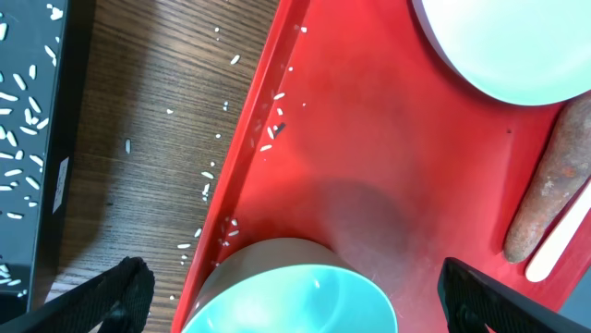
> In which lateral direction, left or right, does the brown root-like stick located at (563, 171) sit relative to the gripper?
right
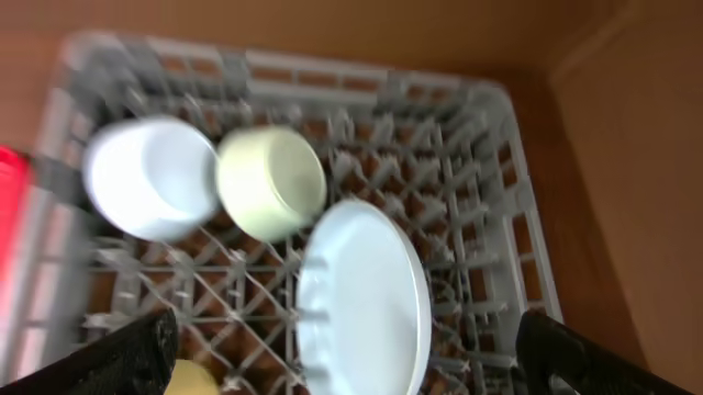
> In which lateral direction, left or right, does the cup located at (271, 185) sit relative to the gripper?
left
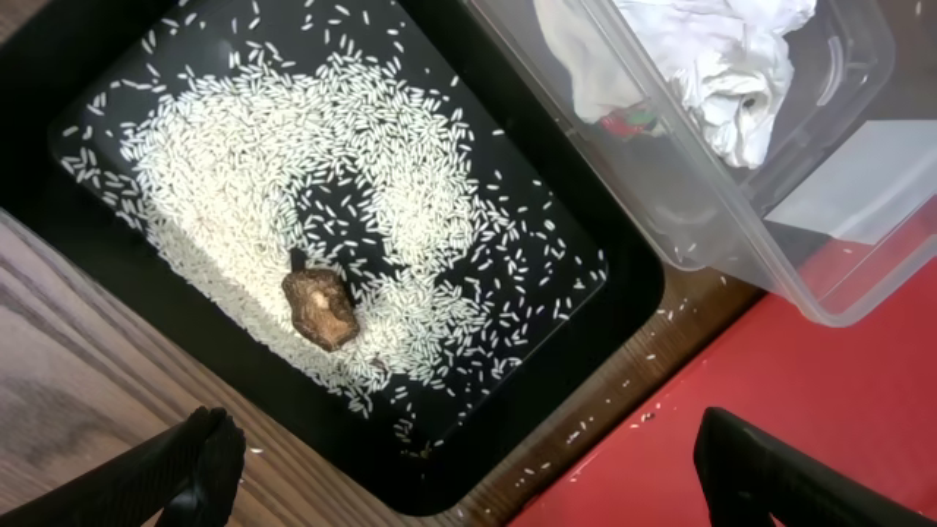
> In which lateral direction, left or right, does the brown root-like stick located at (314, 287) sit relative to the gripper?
left
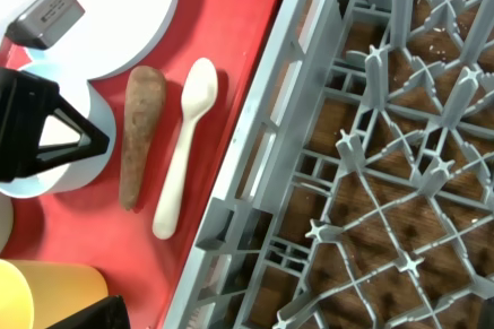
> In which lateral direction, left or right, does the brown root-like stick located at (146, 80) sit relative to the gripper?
left
